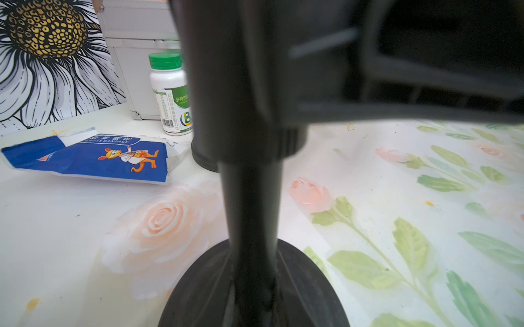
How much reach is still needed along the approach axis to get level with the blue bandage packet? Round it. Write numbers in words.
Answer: four inches
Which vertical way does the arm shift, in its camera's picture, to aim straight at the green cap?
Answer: up
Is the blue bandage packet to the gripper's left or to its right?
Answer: left
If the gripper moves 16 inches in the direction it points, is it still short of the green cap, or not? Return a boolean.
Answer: false
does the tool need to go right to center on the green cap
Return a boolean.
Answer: false
